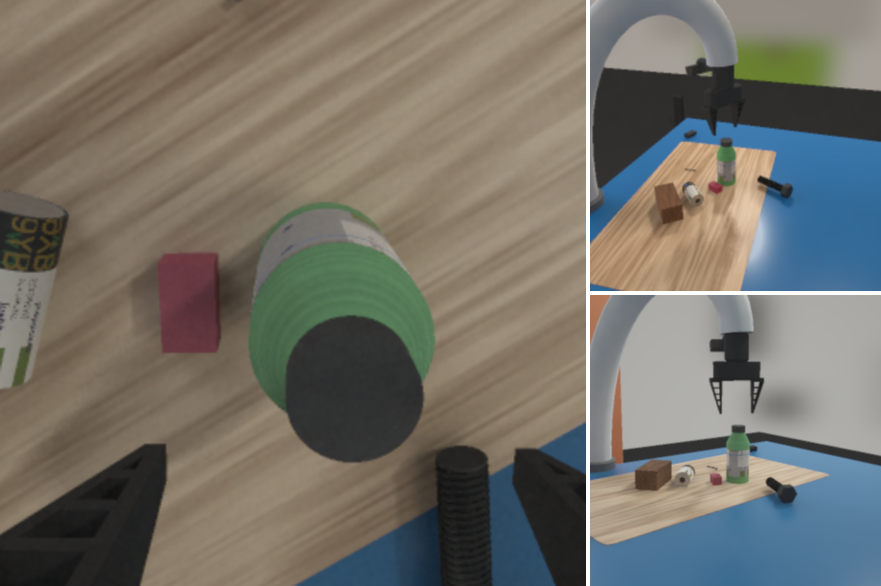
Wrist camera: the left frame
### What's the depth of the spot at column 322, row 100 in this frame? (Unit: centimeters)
Seen from the camera, the spot at column 322, row 100 lies at a depth of 26.4 centimeters.

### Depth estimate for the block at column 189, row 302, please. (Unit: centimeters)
From the viewpoint of this photo, the block at column 189, row 302 is 26.5 centimeters away.

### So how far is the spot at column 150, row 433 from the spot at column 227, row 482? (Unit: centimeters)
The vector from the spot at column 150, row 433 to the spot at column 227, row 482 has a length of 3.6 centimeters.

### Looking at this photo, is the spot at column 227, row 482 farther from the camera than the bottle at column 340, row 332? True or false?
True

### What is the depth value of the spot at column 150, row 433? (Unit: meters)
Relative to the camera, the spot at column 150, row 433 sits at a depth of 0.297 meters.

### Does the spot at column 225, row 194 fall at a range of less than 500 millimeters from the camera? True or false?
True

